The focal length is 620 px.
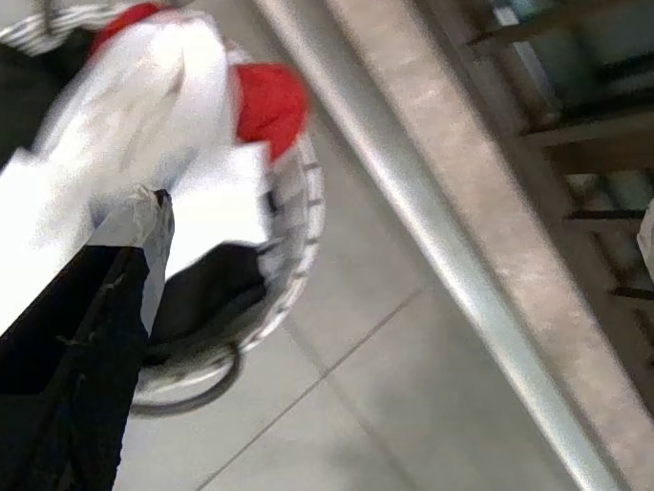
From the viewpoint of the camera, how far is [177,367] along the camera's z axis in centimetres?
54.3

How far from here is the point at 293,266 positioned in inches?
22.34

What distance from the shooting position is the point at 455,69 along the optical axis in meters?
0.701

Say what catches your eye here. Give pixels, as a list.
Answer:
- garment (129,114)

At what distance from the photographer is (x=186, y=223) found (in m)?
0.508

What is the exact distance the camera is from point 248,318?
0.565 metres
